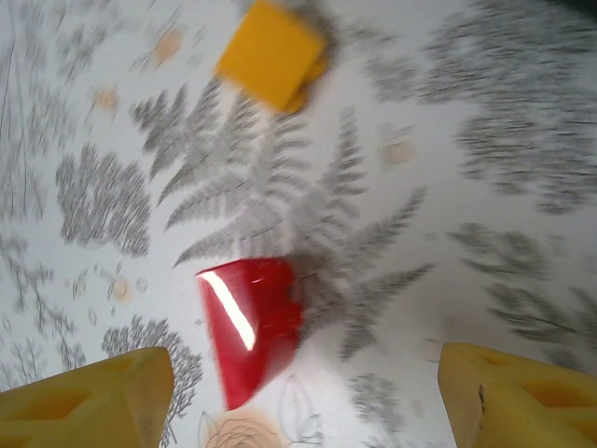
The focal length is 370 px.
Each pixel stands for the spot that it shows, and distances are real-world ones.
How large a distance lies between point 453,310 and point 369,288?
3.0cm

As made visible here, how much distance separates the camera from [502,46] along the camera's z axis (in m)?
0.129

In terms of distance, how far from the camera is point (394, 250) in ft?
0.448

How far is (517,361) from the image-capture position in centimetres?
7.7

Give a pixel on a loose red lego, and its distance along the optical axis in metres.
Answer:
(252, 322), 0.118 metres

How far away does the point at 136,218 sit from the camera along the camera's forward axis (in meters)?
0.177

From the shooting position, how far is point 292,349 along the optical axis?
140 mm

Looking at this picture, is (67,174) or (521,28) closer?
(521,28)

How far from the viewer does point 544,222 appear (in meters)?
0.121

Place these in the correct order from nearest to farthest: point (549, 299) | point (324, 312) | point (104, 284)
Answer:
1. point (549, 299)
2. point (324, 312)
3. point (104, 284)

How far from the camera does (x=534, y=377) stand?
0.233 ft

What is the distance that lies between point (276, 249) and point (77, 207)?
0.116 meters

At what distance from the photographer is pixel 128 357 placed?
84 mm

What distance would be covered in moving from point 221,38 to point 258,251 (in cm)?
10.0

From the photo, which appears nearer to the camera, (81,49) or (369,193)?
(369,193)

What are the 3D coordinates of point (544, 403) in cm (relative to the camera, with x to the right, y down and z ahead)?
(4.9, 3.6, 7.2)

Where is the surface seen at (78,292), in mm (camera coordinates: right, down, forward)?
(-114, 35, 186)
